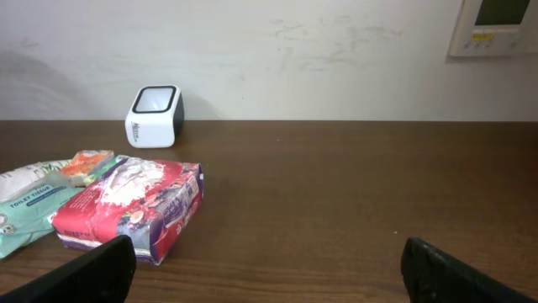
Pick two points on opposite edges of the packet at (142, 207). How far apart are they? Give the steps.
Physical span ≈ 12.9 cm
Endpoints: (77, 195), (191, 217)
Apparent span = √((191 - 77)² + (217 - 195)²) = 116 px
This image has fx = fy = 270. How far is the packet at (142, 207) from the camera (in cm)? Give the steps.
Depth = focal length · physical span / apparent span = 270 · 12.9 / 116 = 30.0 cm
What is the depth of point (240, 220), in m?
0.350
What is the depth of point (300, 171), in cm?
44.4
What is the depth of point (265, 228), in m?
0.337
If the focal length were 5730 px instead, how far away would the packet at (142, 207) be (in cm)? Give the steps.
Depth = focal length · physical span / apparent span = 5730 · 12.9 / 116 = 637.2 cm
